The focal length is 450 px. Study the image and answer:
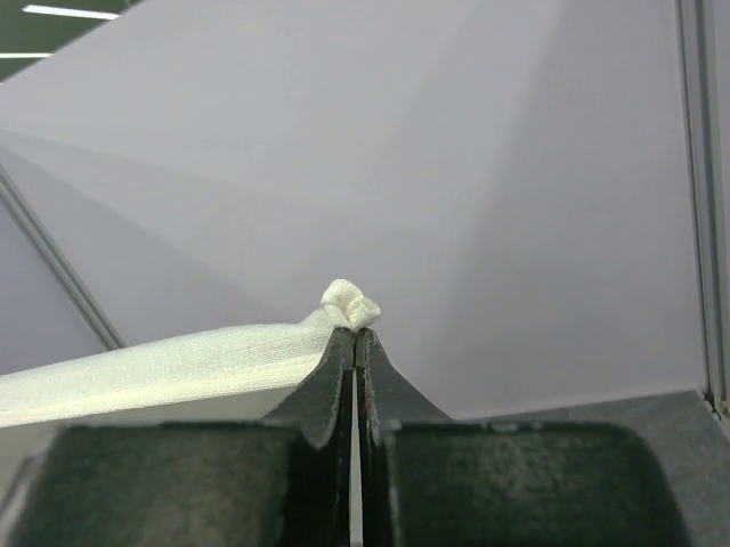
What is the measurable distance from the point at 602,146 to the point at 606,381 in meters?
0.450

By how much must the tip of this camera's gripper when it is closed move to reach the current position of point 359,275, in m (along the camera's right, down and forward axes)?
(-0.004, -0.020, 0.707)

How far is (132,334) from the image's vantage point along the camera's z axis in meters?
1.048

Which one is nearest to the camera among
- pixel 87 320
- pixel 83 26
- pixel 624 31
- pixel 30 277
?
pixel 624 31

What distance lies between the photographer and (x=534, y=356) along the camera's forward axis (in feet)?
2.812

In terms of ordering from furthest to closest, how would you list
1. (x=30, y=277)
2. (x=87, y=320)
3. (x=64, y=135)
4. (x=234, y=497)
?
1. (x=87, y=320)
2. (x=30, y=277)
3. (x=64, y=135)
4. (x=234, y=497)

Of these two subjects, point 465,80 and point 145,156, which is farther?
point 145,156

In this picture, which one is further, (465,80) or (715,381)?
(715,381)

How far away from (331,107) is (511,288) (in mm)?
444

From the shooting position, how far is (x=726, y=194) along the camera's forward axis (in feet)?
2.034

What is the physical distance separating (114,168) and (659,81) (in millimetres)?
919

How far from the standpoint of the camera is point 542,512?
3.0cm

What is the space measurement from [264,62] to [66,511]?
0.772 metres

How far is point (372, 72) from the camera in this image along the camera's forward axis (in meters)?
0.683

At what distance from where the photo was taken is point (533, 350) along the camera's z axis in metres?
0.853

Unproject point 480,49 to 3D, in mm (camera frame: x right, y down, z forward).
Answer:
(171, -327, 642)

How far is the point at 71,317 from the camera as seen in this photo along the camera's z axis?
0.991 metres

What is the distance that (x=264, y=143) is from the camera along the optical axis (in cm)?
76.8

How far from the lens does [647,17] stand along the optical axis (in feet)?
1.927

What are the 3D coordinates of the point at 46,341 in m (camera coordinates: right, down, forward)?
(-0.666, 0.140, 0.928)

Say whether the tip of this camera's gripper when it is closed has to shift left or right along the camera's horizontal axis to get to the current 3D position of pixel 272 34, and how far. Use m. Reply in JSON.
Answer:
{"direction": "left", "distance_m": 0.138}

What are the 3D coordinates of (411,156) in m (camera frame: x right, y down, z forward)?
(0.080, -0.194, 0.733)

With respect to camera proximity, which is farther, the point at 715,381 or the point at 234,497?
the point at 715,381

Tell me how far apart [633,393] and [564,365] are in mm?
144

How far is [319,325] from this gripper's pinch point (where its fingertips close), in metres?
0.052

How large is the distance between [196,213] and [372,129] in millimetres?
382

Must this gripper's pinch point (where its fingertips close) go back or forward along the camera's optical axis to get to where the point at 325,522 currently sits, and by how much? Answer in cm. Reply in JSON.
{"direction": "back", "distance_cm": 9.0}
